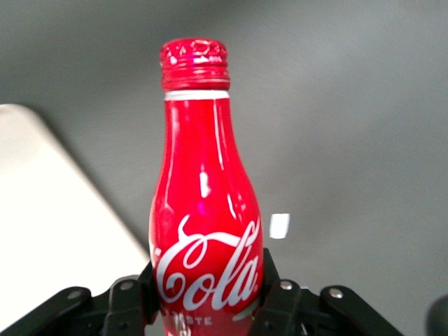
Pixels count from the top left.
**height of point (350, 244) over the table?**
About 0.0 cm

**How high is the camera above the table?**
About 30.2 cm

